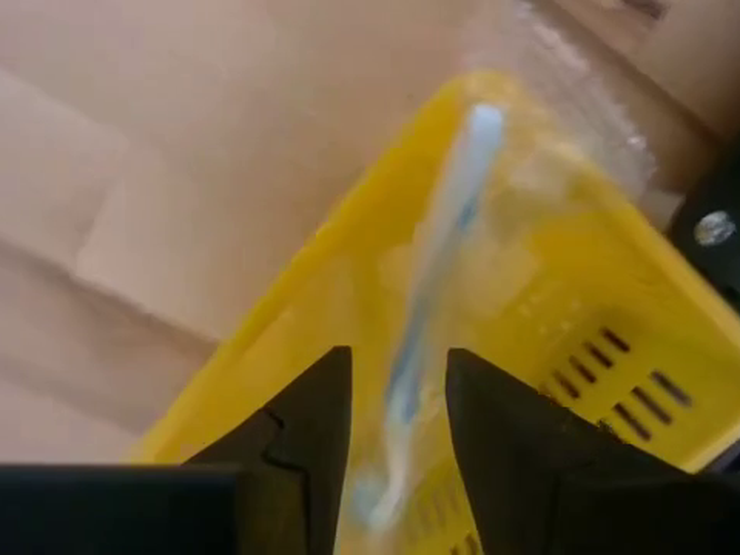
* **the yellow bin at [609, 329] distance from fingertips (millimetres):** 70
